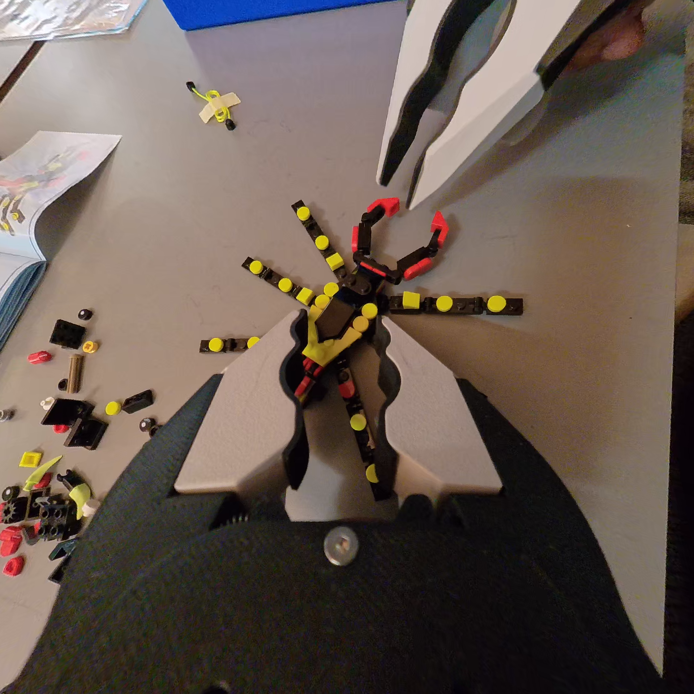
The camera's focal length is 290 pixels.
How far is pixel x=326, y=120 from me, looking through this camera?
Answer: roughly 21.5cm
Give me the direct distance from the open instruction booklet at x=45, y=188 to the blue box at x=281, y=9.
Answer: roughly 24.8cm
Camera distance of the grey table at x=526, y=413?
Answer: roughly 13.8cm
Which is the closer of the two, the open instruction booklet at x=45, y=188 or the black brick spider model at x=360, y=289?
Answer: the black brick spider model
Looking at this photo, what's the depth of pixel x=228, y=133?
Answer: roughly 22.9cm
